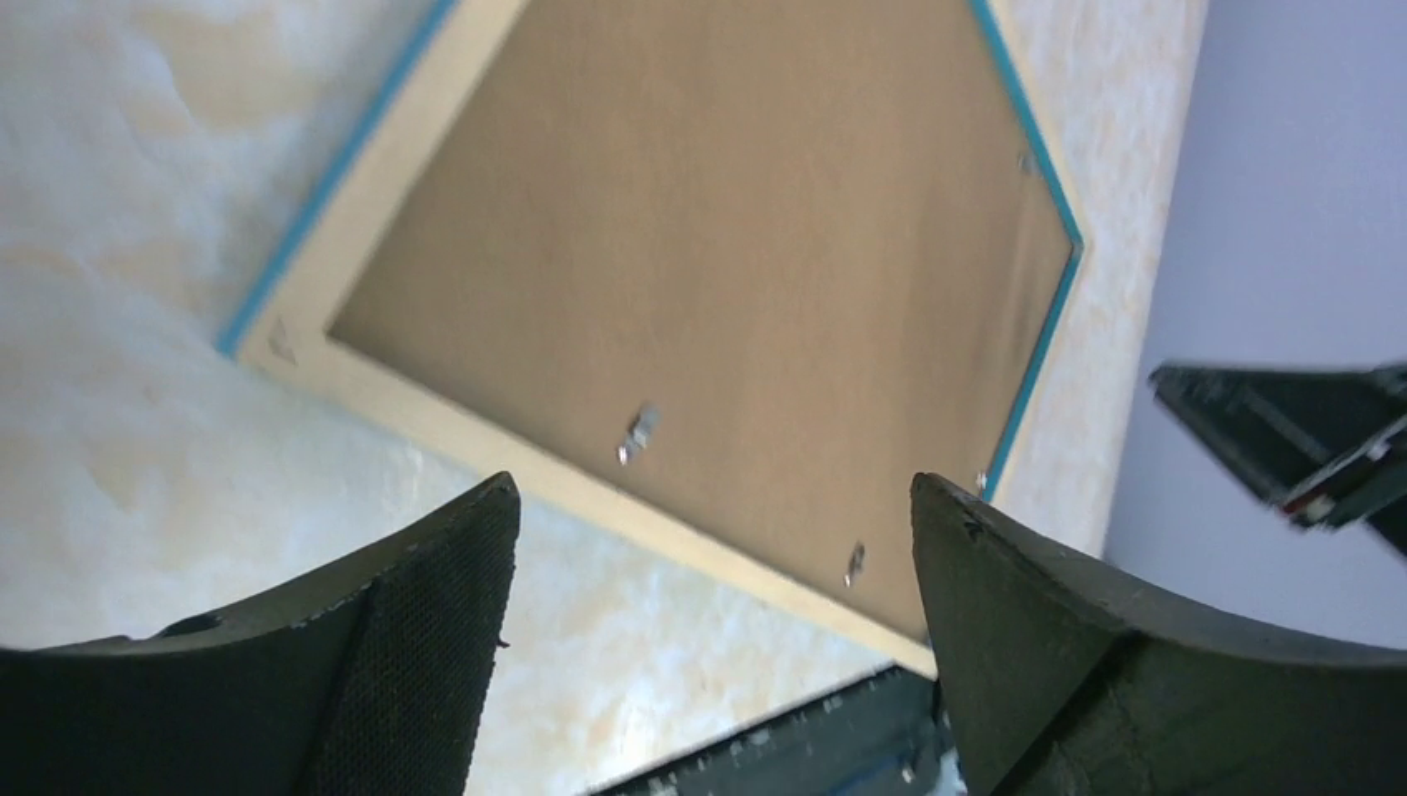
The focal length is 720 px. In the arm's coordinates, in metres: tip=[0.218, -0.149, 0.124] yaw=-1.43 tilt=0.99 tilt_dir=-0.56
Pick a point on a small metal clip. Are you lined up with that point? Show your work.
Small metal clip: pixel (647, 418)
Spot straight below the gripper: (471, 414)
Error right in the picture ≈ 0.071 m
Error up in the picture ≈ -0.011 m
Picture right, in the arm's axes = (cos(yaw), sin(yaw)) = (cos(-1.43), sin(-1.43)) = (0.140, -0.990)
Picture up, in the arm's axes = (-sin(yaw), cos(yaw)) = (0.990, 0.140)
Move = error right × picture right + error up × picture up = 0.071 × (0.140, -0.990) + (-0.011) × (0.990, 0.140) = (-0.001, -0.072) m
Target = tip + move = (0.218, -0.149) + (-0.001, -0.072) = (0.217, -0.221) m
Distance to move = √((-0.001)² + (-0.072)²) = 0.072 m
Lined up (within 0.02 m)? 0.072 ≥ 0.02, so no
